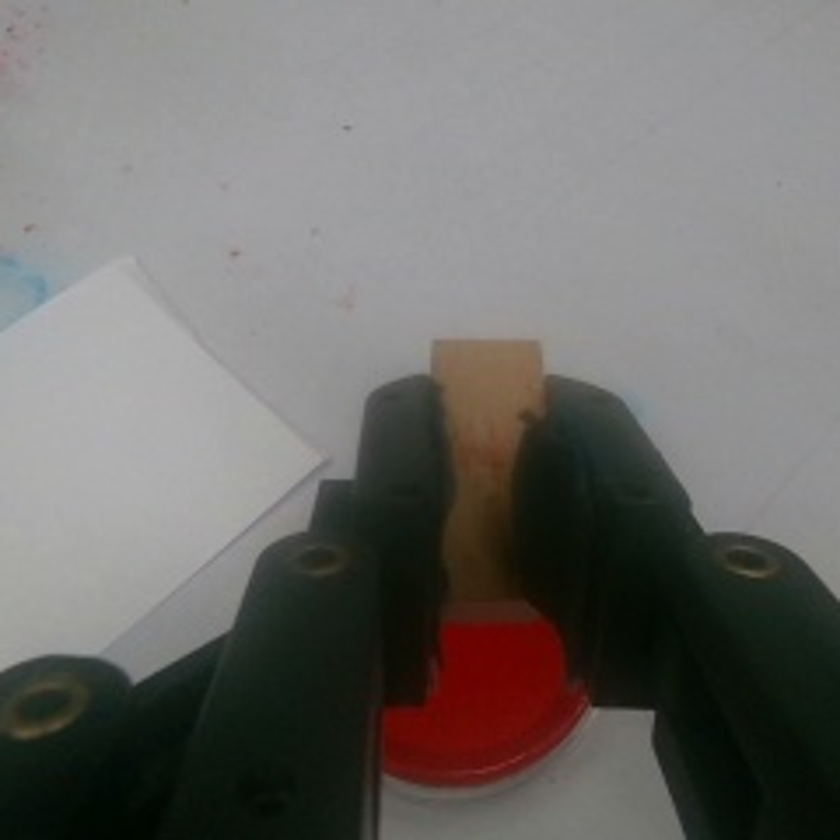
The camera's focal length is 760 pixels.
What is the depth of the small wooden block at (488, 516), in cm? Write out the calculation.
Physical span ≈ 4.0 cm
Endpoints: (488, 341), (488, 617)
Apparent span = 617 - 341 = 276 px
Depth = focal length × physical span / apparent span = 760 × 4.0 / 276 = 11.0 cm
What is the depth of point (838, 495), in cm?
21.9
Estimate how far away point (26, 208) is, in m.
0.263
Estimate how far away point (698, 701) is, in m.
0.068
